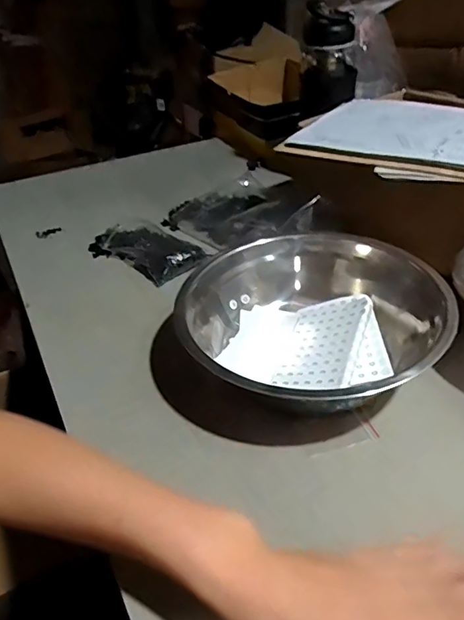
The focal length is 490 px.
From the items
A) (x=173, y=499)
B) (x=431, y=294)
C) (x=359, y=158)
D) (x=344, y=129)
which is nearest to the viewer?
(x=173, y=499)

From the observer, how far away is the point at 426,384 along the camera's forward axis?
44.6 cm

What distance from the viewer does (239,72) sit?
1125 mm

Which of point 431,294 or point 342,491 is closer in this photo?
point 342,491

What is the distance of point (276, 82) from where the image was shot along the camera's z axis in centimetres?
118.6

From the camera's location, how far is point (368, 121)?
2.189 feet

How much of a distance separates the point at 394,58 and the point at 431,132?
0.933 feet

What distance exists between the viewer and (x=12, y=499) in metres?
0.303

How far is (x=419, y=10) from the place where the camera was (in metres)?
0.774

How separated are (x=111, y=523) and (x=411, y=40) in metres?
0.832

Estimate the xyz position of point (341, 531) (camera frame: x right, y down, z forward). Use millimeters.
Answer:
(84, 169, 368)

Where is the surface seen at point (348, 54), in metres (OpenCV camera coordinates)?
(0.171, -0.374, 0.761)

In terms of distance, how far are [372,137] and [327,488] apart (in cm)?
42.3

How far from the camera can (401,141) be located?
0.601m

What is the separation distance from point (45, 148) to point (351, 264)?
2.575 m

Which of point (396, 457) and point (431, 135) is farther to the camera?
point (431, 135)

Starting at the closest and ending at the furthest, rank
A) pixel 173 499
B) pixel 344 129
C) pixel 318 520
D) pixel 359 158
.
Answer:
pixel 173 499 < pixel 318 520 < pixel 359 158 < pixel 344 129

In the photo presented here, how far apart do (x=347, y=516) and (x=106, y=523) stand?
0.617 ft

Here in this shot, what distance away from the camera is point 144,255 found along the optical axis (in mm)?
634

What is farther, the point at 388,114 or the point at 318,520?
the point at 388,114

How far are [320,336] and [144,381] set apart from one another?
0.179m

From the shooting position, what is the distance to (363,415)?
17.35 inches

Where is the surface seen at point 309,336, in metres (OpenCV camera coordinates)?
(0.077, 0.028, 0.491)
